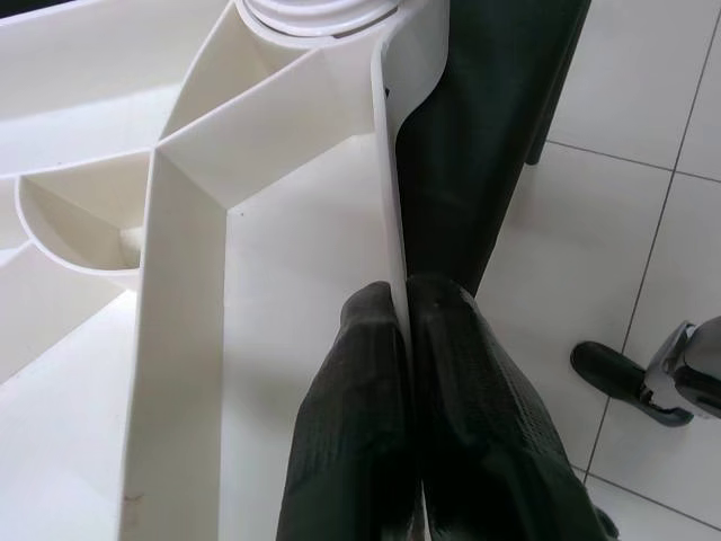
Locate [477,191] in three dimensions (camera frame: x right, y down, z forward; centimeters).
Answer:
(3.1, -2.2, 12.9)

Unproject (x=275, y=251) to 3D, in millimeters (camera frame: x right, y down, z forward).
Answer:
(-28, -5, 143)

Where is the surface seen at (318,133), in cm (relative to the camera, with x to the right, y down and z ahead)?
(-1.5, -4.2, 14.3)

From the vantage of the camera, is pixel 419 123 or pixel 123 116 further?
pixel 123 116

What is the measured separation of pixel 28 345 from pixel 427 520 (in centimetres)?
15.0

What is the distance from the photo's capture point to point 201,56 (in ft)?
0.48

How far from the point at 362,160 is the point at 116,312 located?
0.10 metres

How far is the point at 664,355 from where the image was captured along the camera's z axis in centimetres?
57.6

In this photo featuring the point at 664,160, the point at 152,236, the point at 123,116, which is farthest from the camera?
the point at 664,160

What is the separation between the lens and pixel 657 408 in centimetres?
68.0

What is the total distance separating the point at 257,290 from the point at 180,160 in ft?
0.15

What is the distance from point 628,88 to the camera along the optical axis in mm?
870

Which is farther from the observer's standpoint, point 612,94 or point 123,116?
point 612,94

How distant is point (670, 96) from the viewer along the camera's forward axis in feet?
2.78

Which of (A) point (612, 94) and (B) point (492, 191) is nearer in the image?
(B) point (492, 191)

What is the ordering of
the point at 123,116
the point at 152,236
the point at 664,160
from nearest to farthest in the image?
the point at 152,236
the point at 123,116
the point at 664,160

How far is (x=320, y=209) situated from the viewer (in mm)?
144

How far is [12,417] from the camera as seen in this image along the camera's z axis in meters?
0.15

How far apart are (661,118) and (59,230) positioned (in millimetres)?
988

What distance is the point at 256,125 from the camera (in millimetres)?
133

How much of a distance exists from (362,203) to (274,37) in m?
0.05

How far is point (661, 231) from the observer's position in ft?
2.62

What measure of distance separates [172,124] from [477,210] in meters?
0.10
